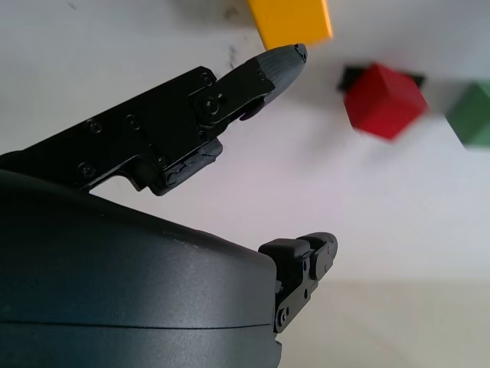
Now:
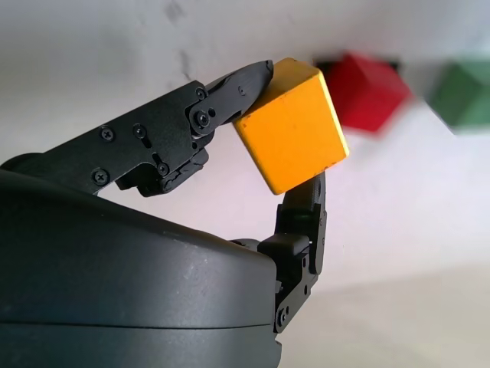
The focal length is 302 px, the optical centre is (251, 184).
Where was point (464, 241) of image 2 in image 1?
[467, 257]
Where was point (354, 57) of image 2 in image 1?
[379, 67]
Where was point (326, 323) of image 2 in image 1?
[321, 313]
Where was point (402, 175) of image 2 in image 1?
[413, 183]
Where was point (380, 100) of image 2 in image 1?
[397, 111]
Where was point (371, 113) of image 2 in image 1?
[388, 121]
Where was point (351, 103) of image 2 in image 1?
[371, 110]
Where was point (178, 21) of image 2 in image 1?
[232, 19]
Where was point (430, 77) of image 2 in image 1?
[451, 95]
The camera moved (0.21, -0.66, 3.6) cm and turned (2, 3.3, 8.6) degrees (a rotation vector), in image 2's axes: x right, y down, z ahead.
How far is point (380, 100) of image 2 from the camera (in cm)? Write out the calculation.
Match in image 1: (397, 111)
Lens distortion: small
Corrected for the turn = (397, 111) rotated by (-2, -3.3, -8.6) degrees = (364, 105)
Disparity in x = 364 − 380 = -16 px
Pixels from centre = 364 − 251 = 113 px
Depth = (focal length × move right − pixels from centre × move ahead) / disparity = (302 × 0.21 − 113 × 3.6) / (-16) = (63.42 − 406.8) / (-16) = -343.38 / (-16) = 21.5 cm
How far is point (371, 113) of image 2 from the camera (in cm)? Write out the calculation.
Match in image 1: (388, 121)
Lens distortion: small
Corrected for the turn = (388, 121) rotated by (-2, -3.3, -8.6) degrees = (357, 115)
Disparity in x = 357 − 371 = -14 px
Pixels from centre = 357 − 251 = 106 px
Depth = (focal length × move right − pixels from centre × move ahead) / disparity = (302 × 0.21 − 106 × 3.6) / (-14) = (63.42 − 381.6) / (-14) = -318.18 / (-14) = 22.7 cm
